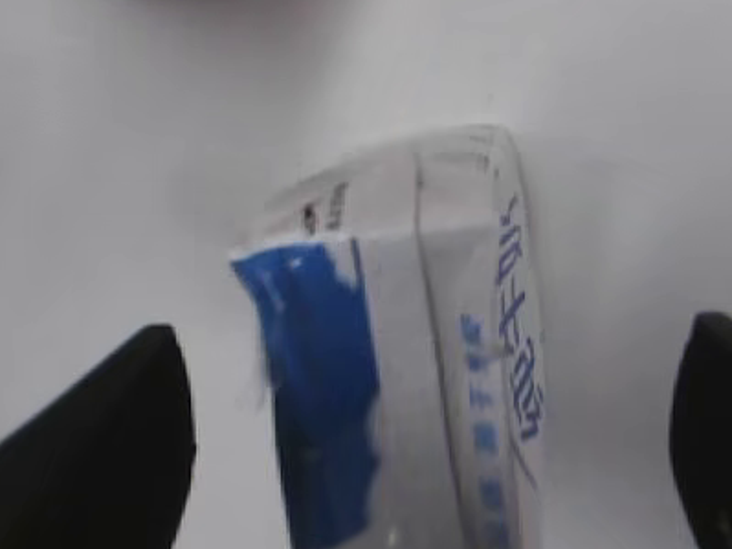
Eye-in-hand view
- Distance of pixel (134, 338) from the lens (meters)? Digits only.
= 0.119
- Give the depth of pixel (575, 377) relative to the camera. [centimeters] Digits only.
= 22.1
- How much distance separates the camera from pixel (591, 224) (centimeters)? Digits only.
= 21.2
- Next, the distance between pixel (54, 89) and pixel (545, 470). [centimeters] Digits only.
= 15.2
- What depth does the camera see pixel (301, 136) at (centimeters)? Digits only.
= 21.7
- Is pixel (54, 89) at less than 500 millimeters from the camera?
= Yep
